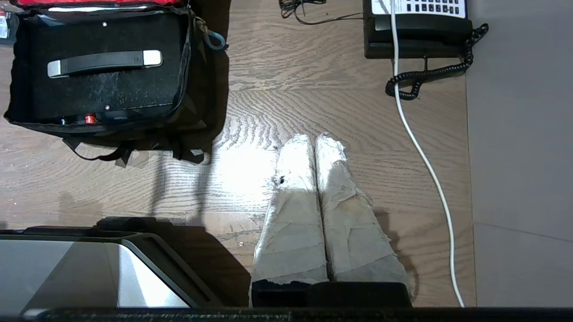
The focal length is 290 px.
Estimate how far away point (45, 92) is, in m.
0.50
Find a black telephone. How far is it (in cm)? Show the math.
Position in the image: (438, 35)
Endpoints: (365, 50), (471, 50)
Size in pixels = 471 - 365 = 106 px
True size ≈ 21.6 cm
Distance = focal length · true size / size in pixels = 290 · 21.6 / 106 = 59.1 cm
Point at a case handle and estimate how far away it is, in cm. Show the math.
Position in the image: (94, 63)
Endpoints: (47, 69), (161, 56)
Size in pixels = √((161 - 47)² + (69 - 56)²) = 115 px
True size ≈ 20.1 cm
Distance = focal length · true size / size in pixels = 290 · 20.1 / 115 = 50.7 cm
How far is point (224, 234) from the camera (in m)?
0.63
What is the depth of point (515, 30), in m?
0.48
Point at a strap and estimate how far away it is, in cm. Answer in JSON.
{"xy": [124, 150], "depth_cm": 63.4}
